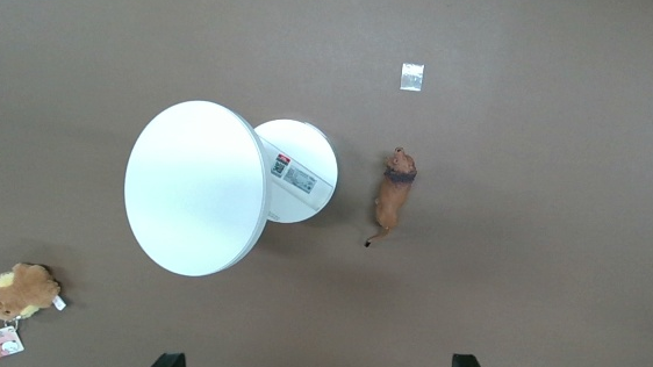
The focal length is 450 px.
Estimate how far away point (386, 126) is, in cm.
52.9
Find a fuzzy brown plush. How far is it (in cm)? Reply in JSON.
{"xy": [23, 290], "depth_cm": 54.1}
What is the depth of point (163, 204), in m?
0.30
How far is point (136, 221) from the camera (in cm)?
30.9
